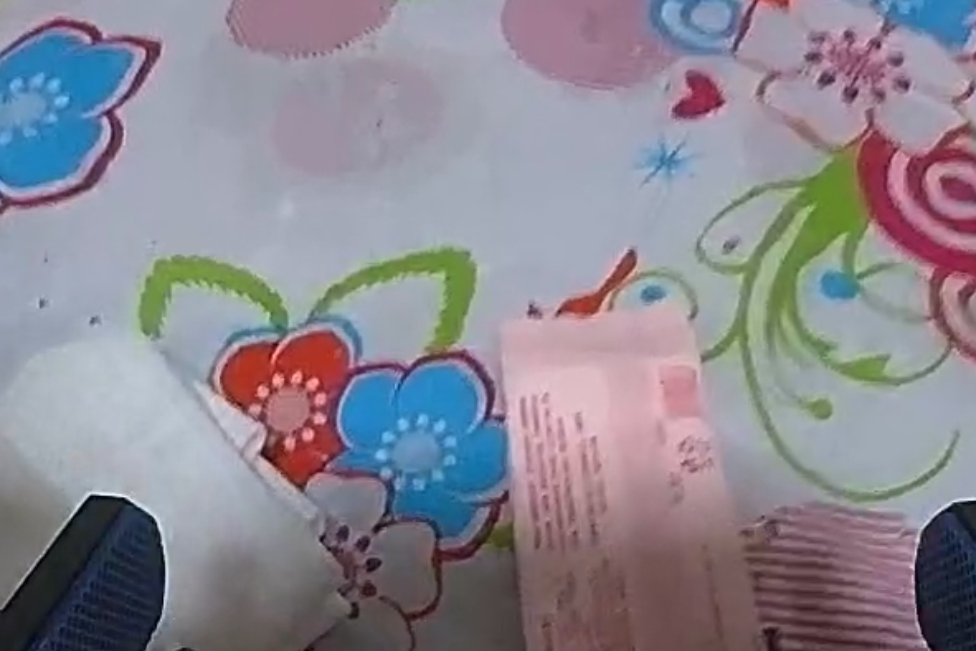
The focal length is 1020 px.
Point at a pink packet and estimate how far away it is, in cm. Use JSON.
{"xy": [631, 559], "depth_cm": 16.7}
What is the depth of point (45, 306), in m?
0.22
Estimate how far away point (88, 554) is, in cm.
9.5
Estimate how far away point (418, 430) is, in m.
0.20
